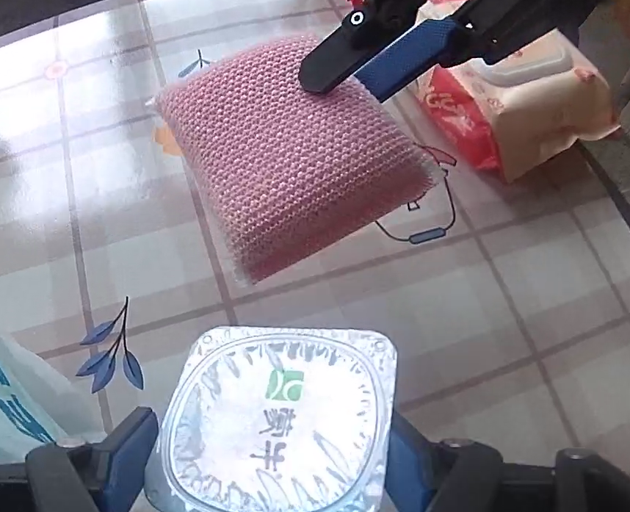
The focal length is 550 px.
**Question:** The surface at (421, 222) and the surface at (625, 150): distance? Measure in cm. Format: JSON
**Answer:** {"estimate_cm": 89.6}

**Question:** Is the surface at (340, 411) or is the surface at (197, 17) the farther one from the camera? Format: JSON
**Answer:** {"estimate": "surface at (197, 17)"}

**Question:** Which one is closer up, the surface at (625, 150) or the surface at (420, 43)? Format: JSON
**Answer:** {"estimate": "surface at (420, 43)"}

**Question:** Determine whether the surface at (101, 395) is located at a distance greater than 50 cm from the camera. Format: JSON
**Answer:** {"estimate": false}

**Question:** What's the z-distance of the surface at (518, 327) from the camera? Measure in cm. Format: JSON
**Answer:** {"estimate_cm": 28.5}

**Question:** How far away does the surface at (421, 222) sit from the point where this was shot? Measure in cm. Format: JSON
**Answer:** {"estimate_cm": 31.7}

